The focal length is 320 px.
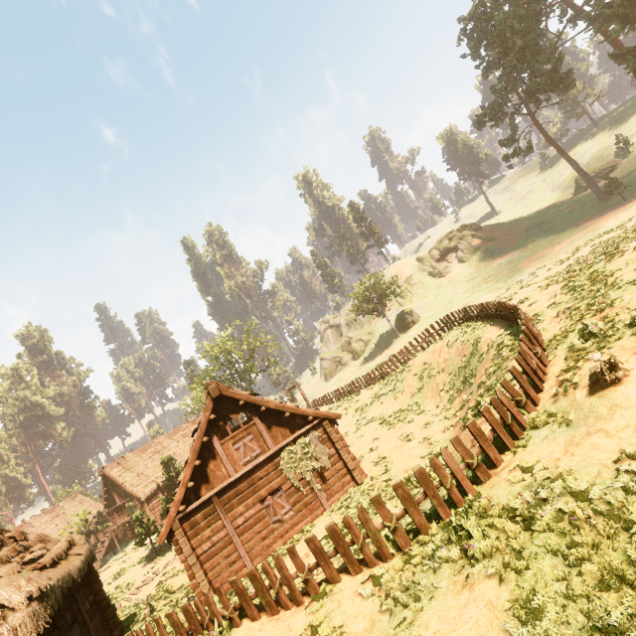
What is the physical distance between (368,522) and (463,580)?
2.36 metres

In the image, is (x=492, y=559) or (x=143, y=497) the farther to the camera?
(x=143, y=497)

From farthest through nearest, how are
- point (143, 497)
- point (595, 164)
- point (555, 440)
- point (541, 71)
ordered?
point (595, 164) > point (541, 71) > point (143, 497) > point (555, 440)

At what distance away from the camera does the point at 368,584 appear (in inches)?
272

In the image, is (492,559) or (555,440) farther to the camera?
(555,440)

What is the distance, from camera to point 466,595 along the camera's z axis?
17.3 feet

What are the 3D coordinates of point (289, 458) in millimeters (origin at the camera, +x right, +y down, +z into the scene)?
(-1351, 6709, 15172)

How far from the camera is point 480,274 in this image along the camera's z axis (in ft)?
148

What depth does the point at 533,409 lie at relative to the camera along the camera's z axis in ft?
28.7

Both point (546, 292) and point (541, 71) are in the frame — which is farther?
point (541, 71)

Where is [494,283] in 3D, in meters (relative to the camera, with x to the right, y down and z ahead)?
(21.46, -4.17, 38.69)

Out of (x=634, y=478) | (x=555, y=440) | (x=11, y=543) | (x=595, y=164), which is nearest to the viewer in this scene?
(x=634, y=478)

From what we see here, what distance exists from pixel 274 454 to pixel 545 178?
3306 inches

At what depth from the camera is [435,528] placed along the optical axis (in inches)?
291

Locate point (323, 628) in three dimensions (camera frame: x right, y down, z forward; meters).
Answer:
(0.11, 6.24, 6.39)

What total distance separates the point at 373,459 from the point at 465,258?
4437cm

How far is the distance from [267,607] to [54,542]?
10.2m

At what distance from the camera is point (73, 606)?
10.9m

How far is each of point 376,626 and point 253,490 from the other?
32.4 feet

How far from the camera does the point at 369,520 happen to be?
750cm

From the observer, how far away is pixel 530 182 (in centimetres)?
7538

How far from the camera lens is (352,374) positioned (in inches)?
1863

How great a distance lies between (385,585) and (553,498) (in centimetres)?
371
